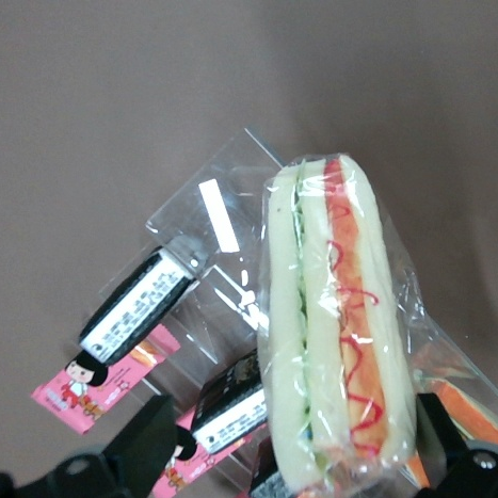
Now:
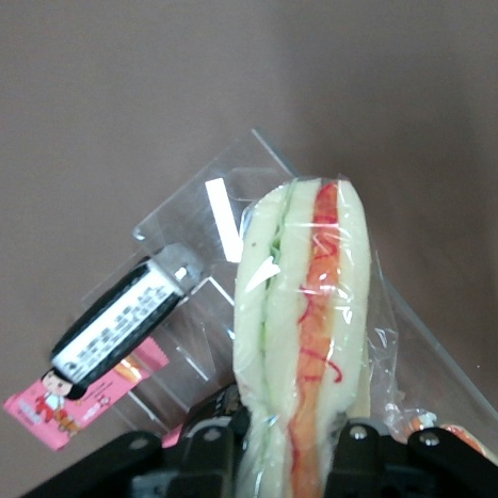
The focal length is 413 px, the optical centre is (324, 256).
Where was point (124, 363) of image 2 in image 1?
[140, 348]
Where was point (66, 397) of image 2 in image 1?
[89, 384]
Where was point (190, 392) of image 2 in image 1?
[202, 372]
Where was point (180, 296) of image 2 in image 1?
[190, 280]
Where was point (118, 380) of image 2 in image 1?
[135, 365]
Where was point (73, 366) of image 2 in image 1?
[99, 347]
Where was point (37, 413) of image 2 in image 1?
[64, 400]
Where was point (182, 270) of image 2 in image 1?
[191, 257]
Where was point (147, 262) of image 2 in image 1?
[159, 251]
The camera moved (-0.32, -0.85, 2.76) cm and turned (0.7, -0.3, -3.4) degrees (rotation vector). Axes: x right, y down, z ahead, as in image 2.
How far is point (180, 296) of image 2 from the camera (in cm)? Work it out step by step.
Same point in image 1: (190, 280)
Lens distortion: small
Corrected for the turn = (190, 280) rotated by (-0.7, 0.3, 3.4) degrees = (191, 277)
Shift in y = 277 − 296 = -19 px
Pixels from centre = 277 − 256 = 21 px
Depth = (focal length × move down − pixels from centre × move ahead) / shift = (413 × (-0.85) − 21 × 2.76) / (-19) = (-351.05 − 57.96) / (-19) = -409.01 / (-19) = 21.5 cm
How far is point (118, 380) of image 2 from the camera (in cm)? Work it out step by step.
Same point in image 1: (135, 365)
Lens distortion: small
Corrected for the turn = (135, 365) rotated by (-0.7, 0.3, 3.4) degrees = (131, 359)
Shift in y = 359 − 380 = -21 px
Pixels from centre = 359 − 256 = 103 px
Depth = (focal length × move down − pixels from centre × move ahead) / shift = (413 × (-0.85) − 103 × 2.76) / (-21) = (-351.05 − 284.28) / (-21) = -635.33 / (-21) = 30.3 cm
